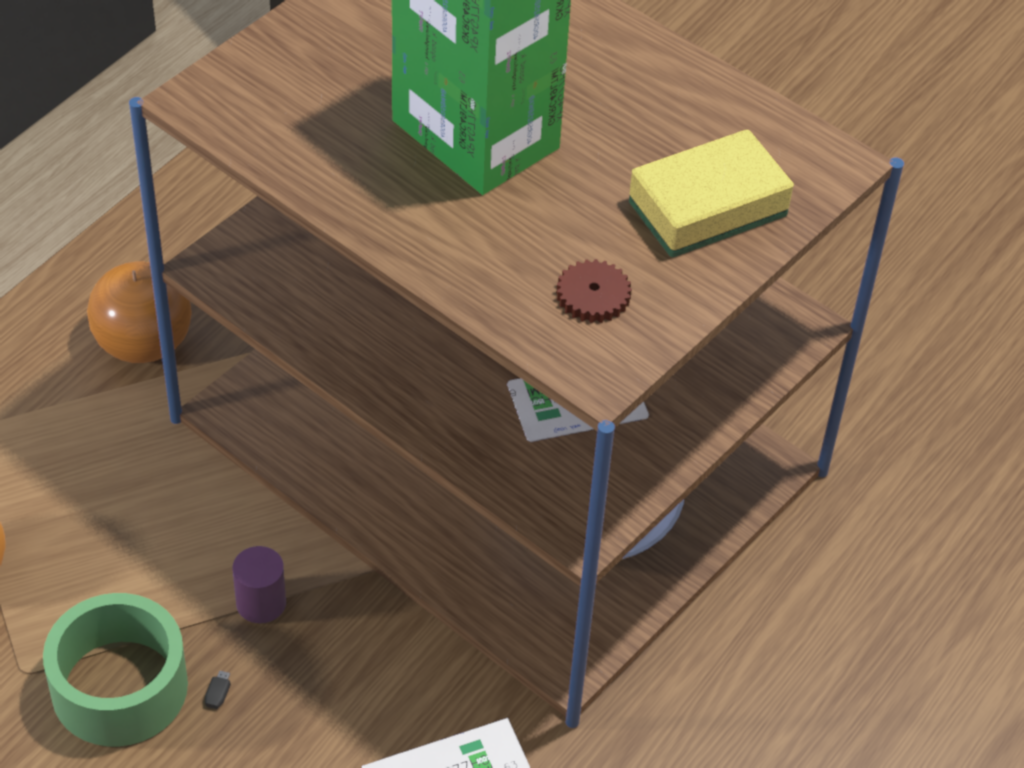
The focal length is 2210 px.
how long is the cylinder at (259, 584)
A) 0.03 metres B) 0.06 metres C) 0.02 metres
B
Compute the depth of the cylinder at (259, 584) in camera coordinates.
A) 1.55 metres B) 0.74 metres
A
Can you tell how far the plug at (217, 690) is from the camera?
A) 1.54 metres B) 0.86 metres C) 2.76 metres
A
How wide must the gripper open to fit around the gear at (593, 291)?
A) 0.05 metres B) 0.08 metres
A
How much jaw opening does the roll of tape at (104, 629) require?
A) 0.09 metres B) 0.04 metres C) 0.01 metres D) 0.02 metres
A
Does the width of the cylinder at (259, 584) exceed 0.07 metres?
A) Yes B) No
B
